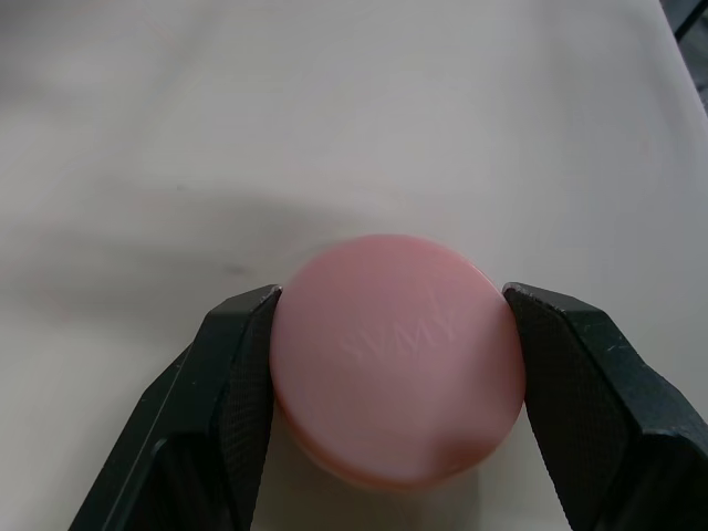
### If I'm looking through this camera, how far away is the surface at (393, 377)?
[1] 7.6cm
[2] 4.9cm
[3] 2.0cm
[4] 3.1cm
1

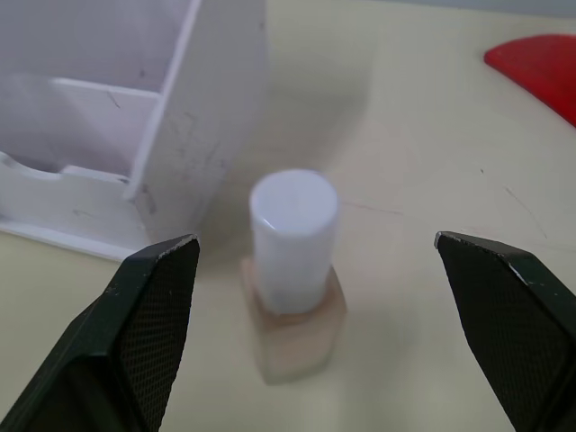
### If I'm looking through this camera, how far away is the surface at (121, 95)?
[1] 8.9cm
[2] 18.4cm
2

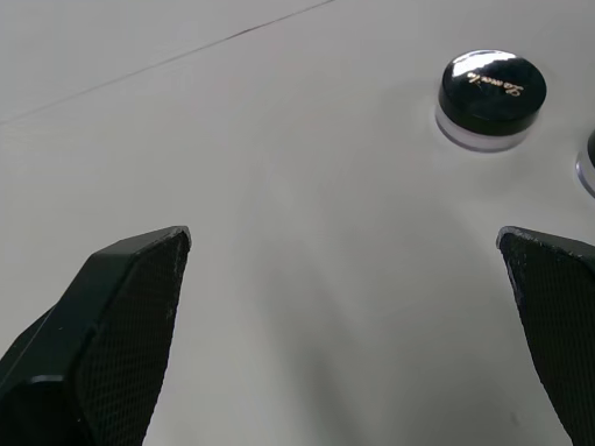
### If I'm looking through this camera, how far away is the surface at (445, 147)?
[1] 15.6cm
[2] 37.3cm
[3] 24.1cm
3

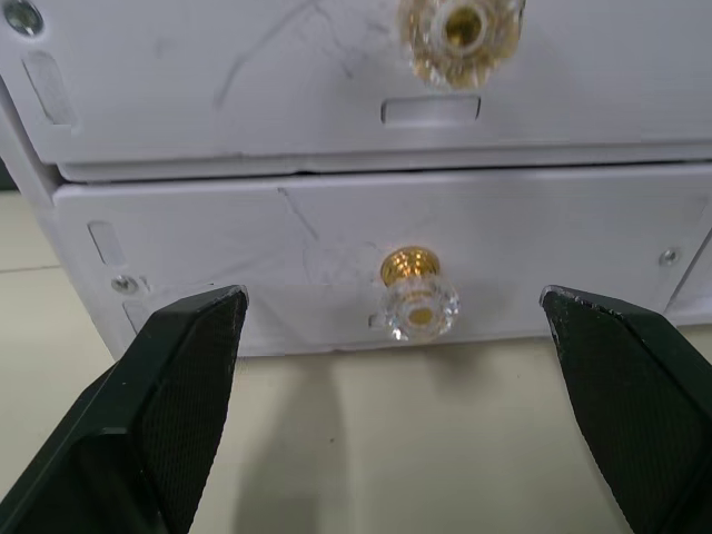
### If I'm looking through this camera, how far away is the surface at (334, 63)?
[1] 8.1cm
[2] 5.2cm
1

